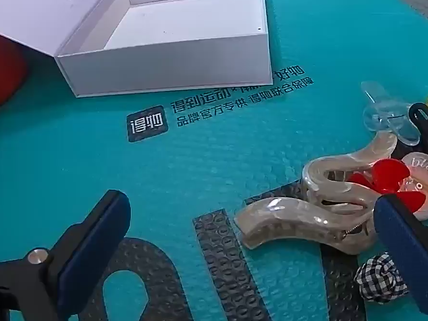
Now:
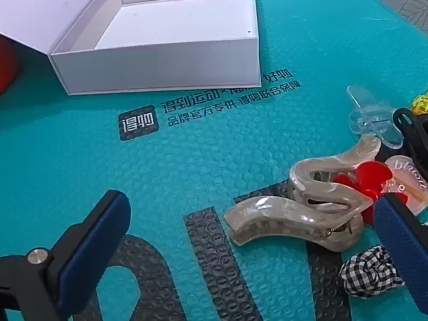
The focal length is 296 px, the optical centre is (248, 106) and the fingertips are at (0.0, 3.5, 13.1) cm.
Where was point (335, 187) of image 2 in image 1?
[350, 187]
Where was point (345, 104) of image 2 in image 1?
[359, 100]
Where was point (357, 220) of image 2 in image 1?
[372, 221]
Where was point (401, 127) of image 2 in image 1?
[418, 123]
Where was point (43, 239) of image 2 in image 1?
[46, 241]
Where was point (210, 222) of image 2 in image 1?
[221, 225]
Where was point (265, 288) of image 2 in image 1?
[277, 294]
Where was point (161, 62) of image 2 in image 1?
[170, 62]
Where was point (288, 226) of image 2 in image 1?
[302, 228]
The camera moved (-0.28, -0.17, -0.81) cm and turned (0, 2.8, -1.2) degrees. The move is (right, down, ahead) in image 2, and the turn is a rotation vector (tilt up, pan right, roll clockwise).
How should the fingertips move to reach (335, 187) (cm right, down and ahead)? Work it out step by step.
In image 1: (350, 187)
Lens distortion: too large to triangulate
Depth ≈ 17.7 cm
Right of the camera ≈ 5.5 cm
Down from the camera ≈ 5.1 cm
From the fingertips = (right, down, depth) - fingertips = (5.5, 5.1, 17.7) - (0.0, 3.5, 13.1) = (5.5, 1.6, 4.6) cm
Would closing now pinch that exact spot? no
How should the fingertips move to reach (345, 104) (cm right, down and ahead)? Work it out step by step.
In image 1: (359, 100)
Lens distortion: small
With the camera's turn undone = (359, 100) rotated by (0, -2.8, 1.2) degrees = (343, 102)
Shift in x = 343 - 345 = -2 px, too small to triangulate
Depth ≈ 27.7 cm
Right of the camera ≈ 9.4 cm
Down from the camera ≈ -0.2 cm
From the fingertips = (right, down, depth) - fingertips = (9.4, -0.2, 27.7) - (0.0, 3.5, 13.1) = (9.4, -3.7, 14.6) cm
Would closing now pinch that exact spot? no
